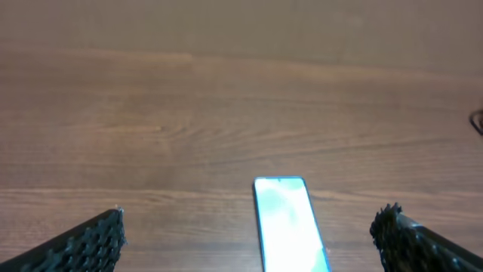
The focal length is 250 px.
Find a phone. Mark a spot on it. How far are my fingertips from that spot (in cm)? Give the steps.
Where the fingertips would meet: at (239, 223), depth ≈ 9.5 cm
Phone: at (294, 253), depth ≈ 28.7 cm
Ahead = object depth − fingertip depth = 28.7 − 9.5 = 19.2 cm
Right of the fingertips ≈ 6.3 cm
Down from the fingertips ≈ 10.4 cm
Distance = √(ahead² + right² + down²) = √(19.2² + 6.3² + 10.4²) = 22.7 cm
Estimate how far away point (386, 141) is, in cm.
44.3
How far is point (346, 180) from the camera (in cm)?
37.3
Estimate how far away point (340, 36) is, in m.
0.580
